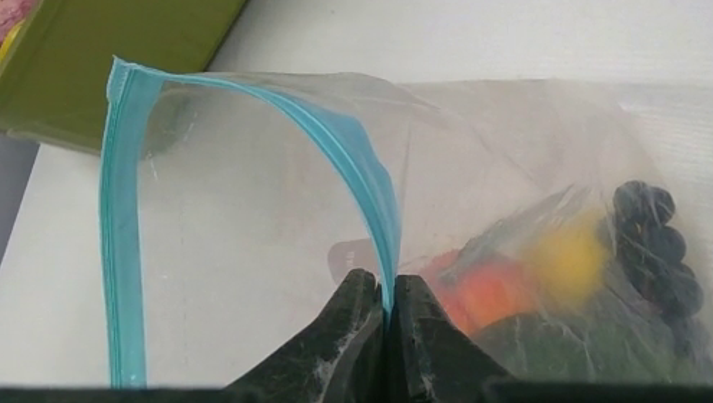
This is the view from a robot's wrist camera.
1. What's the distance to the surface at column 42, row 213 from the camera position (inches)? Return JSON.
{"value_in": 26.5}
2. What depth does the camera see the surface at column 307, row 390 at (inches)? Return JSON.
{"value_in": 3.1}
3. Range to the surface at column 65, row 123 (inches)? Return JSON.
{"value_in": 19.1}
